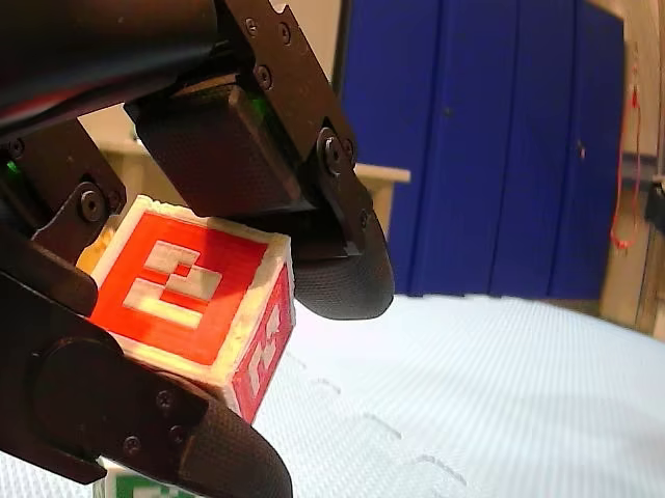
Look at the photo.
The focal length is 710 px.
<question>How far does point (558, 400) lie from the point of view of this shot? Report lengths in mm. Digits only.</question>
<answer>416</answer>
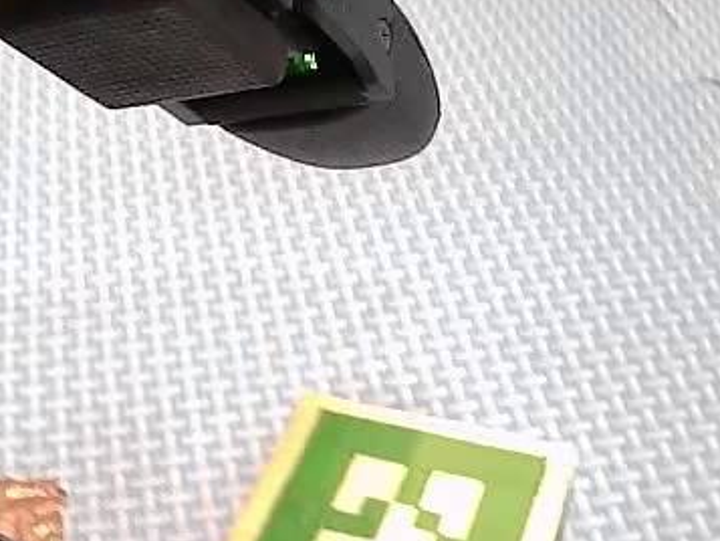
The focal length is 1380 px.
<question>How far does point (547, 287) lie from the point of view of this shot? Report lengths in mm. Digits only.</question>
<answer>232</answer>
